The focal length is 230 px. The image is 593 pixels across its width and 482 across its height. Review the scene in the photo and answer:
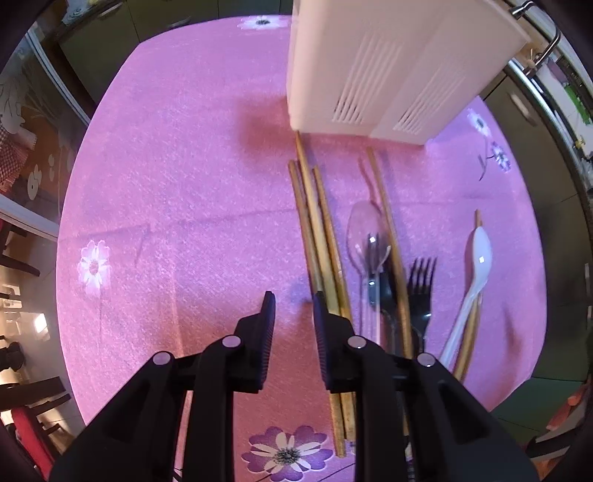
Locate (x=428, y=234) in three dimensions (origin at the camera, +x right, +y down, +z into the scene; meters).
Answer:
(0.107, -0.007, 0.159)

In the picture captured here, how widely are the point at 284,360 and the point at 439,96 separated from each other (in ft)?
0.681

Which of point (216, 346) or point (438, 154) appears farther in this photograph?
point (438, 154)

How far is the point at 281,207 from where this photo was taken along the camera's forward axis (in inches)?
5.94

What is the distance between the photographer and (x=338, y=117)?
147mm

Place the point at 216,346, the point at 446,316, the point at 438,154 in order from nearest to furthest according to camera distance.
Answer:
the point at 216,346 < the point at 446,316 < the point at 438,154

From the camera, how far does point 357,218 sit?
0.154m

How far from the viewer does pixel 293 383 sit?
12.7 centimetres

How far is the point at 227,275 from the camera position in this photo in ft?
0.451

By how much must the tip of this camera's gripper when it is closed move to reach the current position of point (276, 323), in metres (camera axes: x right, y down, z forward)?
(-0.011, 0.015, 0.004)

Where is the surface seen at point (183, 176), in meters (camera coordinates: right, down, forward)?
(-0.081, -0.049, 0.149)

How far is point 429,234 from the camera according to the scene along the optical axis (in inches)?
6.26

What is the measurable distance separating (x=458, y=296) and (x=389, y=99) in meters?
0.163

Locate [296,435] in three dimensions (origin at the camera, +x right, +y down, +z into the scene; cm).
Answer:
(0.2, 13.4, 11.7)

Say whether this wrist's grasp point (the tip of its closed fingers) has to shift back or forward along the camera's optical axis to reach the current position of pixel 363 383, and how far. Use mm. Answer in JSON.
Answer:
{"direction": "back", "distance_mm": 73}

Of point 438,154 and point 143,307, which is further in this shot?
point 438,154

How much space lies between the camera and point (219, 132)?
0.159 m

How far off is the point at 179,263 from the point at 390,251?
0.144 meters

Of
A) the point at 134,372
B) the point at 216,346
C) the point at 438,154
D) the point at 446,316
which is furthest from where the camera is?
the point at 438,154

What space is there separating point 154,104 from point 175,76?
0.150ft

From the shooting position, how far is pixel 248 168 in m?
0.155

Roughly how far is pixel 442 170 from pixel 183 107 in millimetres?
250

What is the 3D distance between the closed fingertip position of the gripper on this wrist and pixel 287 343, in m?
0.028

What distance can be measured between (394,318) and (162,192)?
18.8 cm

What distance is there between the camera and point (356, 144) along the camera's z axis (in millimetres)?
170

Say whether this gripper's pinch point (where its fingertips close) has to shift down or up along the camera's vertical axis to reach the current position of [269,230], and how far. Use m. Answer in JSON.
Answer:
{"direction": "up", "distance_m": 0.043}

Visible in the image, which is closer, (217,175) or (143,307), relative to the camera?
(143,307)
